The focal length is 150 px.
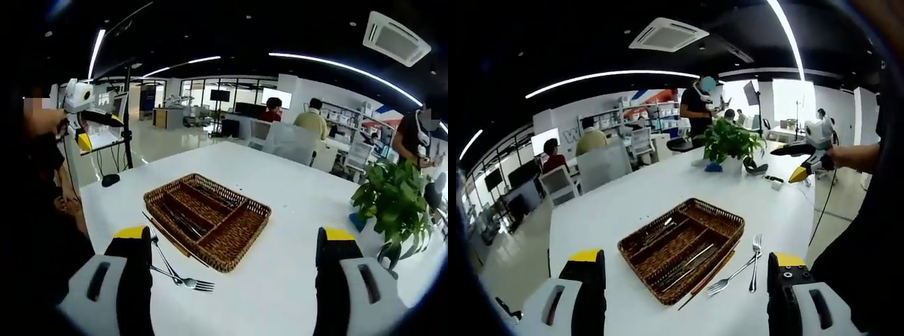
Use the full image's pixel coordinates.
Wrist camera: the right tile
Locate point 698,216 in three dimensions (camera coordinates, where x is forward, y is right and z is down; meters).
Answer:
(0.561, 0.040, 0.134)

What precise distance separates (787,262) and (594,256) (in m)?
0.137

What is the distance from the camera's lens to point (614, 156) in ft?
3.778

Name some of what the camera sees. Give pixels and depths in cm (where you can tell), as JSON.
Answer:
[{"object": "plant", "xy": [728, 140], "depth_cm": 74.9}, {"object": "wicker tray", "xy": [681, 248]}, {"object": "thin dark stick", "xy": [704, 283], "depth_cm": 31.1}]

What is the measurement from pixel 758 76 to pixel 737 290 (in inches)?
231.57

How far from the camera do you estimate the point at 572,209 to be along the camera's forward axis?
67.3 centimetres

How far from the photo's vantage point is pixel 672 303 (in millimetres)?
259

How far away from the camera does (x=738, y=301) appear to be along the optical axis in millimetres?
249

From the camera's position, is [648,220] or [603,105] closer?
[648,220]

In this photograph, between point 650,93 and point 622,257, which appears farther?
point 650,93

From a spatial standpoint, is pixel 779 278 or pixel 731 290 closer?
pixel 779 278

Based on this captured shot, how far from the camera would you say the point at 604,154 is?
1.094 m

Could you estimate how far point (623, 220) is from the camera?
1.888 ft

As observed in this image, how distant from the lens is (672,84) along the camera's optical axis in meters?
4.744

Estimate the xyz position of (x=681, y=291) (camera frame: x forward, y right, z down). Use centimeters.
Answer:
(27.3, -1.5, 25.5)

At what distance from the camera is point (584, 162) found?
996 millimetres

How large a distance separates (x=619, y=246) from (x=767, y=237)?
47.7 cm

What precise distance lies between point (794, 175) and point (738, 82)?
574.3 centimetres
